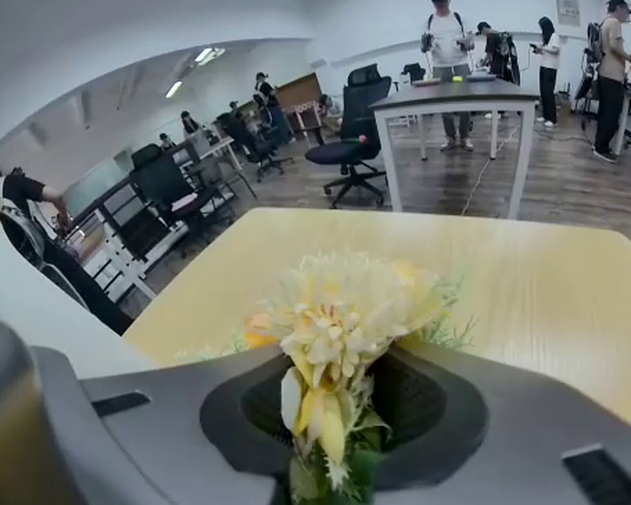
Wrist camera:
(1) how far away is the spot at pixel (171,204) from the camera in this shot
Options: 2.20 m | 4.43 m
Solution: 2.20 m
(2) How far back is the spot at pixel (204,106) relative to the spot at pixel (296,53), as seen by the camera?
Options: 1.12 m | 0.74 m
Solution: 0.74 m
(3) Determine the distance from the spot at pixel (296,53) to the spot at pixel (350,67).
Options: 1.63 m | 3.04 m | 0.47 m | 0.88 m
Solution: 1.63 m
